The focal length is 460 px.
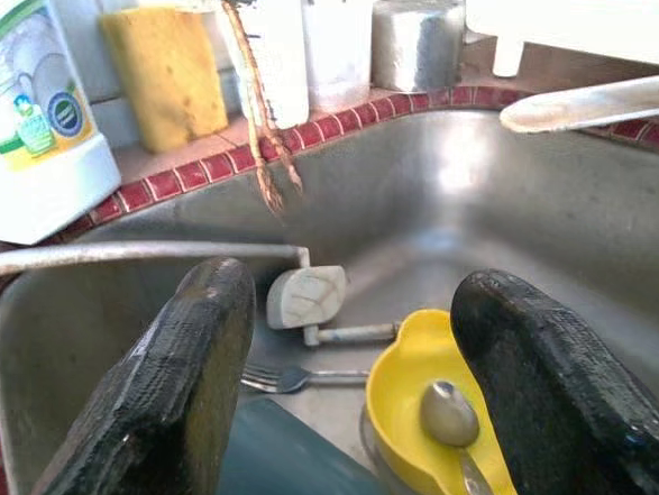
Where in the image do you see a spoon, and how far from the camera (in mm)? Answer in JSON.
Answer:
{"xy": [450, 416], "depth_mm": 284}

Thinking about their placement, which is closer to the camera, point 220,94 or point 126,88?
point 126,88

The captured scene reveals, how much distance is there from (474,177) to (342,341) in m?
0.198

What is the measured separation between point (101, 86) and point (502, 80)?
341 mm

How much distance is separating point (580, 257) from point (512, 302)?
35.2cm

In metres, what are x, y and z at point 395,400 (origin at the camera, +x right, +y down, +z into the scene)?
(0.042, 0.099, 0.291)

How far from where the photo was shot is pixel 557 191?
1.254 feet

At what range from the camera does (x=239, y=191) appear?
32.6 cm

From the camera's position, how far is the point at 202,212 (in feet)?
1.028

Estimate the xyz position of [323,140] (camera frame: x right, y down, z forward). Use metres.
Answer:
(-0.005, -0.086, 0.361)

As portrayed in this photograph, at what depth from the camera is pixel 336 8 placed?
1.108 feet

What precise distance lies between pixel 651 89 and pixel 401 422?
0.987 feet

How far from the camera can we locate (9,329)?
0.212m

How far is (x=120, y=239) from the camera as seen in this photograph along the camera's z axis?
282 mm

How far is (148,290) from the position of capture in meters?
0.299

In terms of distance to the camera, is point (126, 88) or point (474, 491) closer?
point (474, 491)

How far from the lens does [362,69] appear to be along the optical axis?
0.382 metres
